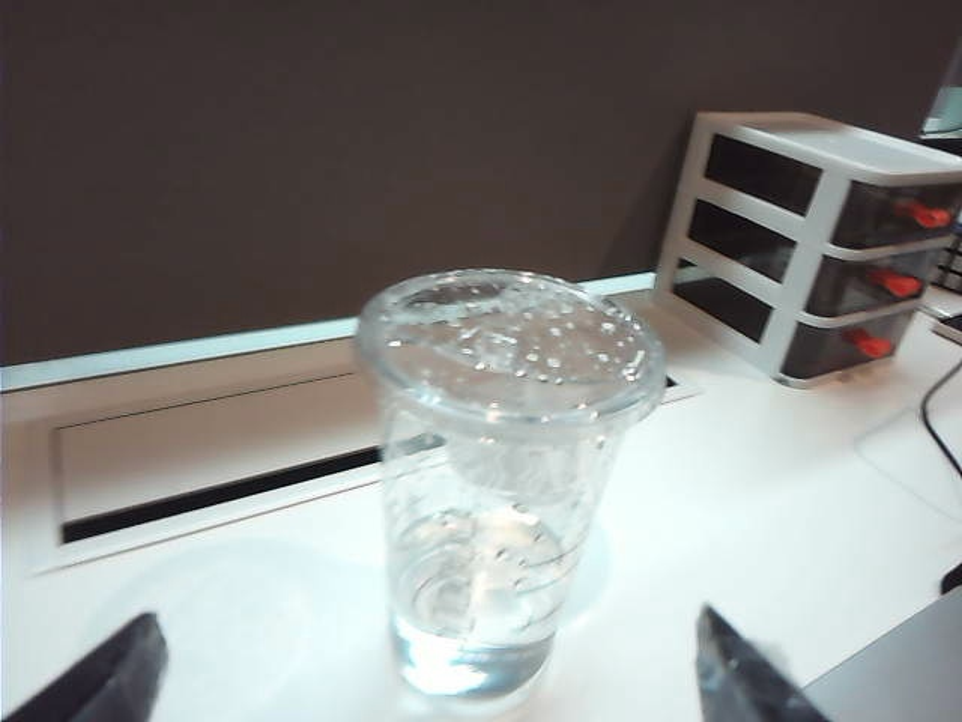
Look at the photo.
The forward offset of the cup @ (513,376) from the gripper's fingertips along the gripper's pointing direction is 104 millimetres.
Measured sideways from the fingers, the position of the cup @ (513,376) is 14 millimetres to the right.
